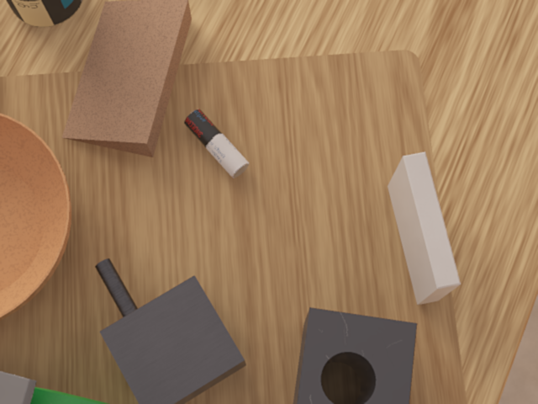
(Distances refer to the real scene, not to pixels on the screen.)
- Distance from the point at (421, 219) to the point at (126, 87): 0.21 m
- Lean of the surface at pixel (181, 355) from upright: 90 degrees
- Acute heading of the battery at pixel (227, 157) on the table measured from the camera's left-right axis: 49 degrees
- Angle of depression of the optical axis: 74 degrees
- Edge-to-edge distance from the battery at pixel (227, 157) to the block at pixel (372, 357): 0.10 m
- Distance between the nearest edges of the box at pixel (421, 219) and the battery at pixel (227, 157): 0.09 m
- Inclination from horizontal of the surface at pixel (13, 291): 38 degrees
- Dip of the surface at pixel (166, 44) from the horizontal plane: 23 degrees
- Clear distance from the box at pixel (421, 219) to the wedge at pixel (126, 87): 0.15 m
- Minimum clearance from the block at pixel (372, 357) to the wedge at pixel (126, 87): 0.15 m
